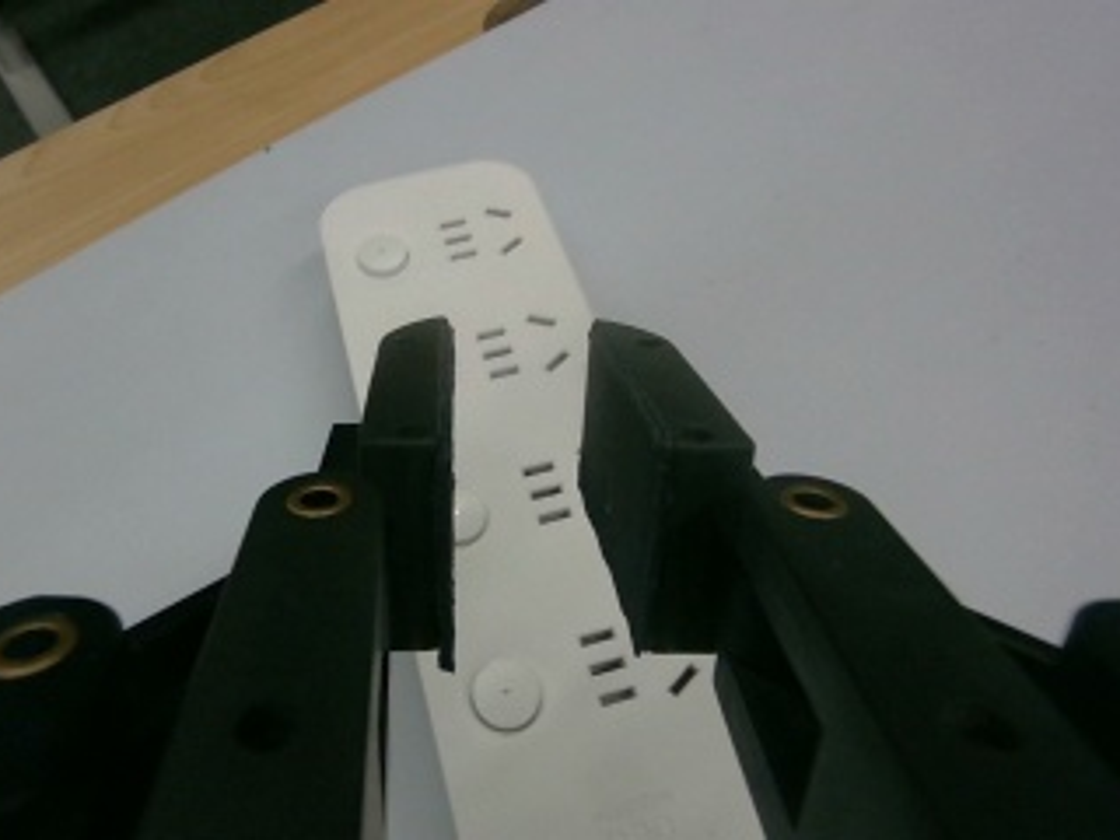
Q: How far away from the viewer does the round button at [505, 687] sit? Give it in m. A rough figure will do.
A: 0.16m
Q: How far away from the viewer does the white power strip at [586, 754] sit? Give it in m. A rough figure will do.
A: 0.15m
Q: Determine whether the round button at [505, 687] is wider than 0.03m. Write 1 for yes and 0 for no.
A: 0
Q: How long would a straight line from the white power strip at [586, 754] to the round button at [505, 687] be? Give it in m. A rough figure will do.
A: 0.02m
